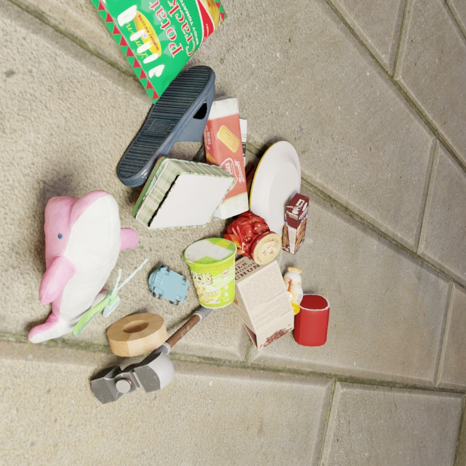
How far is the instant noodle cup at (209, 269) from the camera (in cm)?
111.8
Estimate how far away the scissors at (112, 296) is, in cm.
89.7
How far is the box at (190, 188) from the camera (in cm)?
100.0
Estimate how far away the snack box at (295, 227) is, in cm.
133.5
